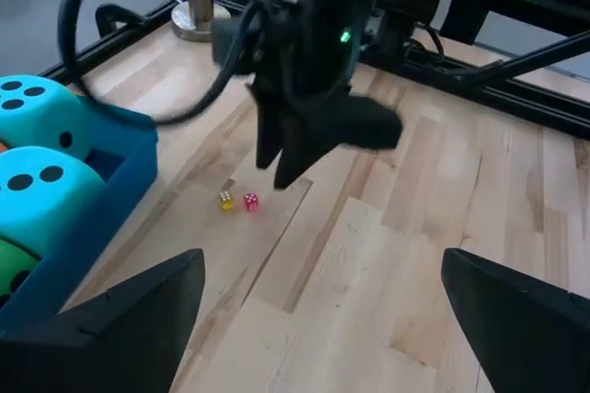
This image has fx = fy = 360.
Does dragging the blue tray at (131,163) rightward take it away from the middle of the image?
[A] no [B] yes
A
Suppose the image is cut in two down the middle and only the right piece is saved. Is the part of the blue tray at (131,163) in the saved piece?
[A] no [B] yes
A
